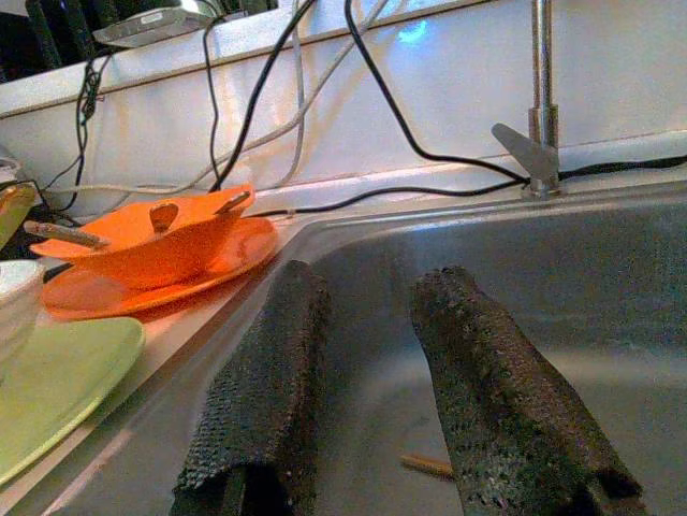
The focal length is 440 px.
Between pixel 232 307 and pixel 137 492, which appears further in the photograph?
pixel 232 307

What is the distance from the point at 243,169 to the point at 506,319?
52.1 centimetres

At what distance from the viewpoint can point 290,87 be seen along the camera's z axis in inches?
19.69

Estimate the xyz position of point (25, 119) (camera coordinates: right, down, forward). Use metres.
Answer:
(-0.463, -0.194, 0.629)

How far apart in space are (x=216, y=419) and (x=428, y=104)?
477 mm

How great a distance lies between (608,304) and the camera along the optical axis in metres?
0.412

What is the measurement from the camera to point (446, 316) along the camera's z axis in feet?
0.278

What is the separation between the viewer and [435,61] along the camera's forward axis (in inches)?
18.24

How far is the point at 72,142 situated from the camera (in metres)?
0.618

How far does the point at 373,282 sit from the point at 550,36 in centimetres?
28.0

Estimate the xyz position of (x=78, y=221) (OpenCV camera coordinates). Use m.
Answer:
(-0.386, -0.045, 0.631)

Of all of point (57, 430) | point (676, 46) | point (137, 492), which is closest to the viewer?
point (137, 492)

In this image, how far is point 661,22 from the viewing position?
40.9 cm

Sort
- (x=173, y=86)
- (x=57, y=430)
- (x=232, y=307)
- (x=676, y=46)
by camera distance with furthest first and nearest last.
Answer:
(x=173, y=86)
(x=676, y=46)
(x=232, y=307)
(x=57, y=430)

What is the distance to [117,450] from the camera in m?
0.188

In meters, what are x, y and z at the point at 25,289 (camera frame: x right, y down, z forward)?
(-0.169, 0.020, 0.229)

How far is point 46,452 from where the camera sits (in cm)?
19.1

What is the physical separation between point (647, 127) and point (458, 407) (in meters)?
0.505

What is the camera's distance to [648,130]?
0.450 m

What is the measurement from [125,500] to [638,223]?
16.98 inches

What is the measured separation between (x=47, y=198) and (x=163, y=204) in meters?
0.312

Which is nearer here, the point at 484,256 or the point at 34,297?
the point at 34,297

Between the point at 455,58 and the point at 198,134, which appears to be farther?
the point at 198,134
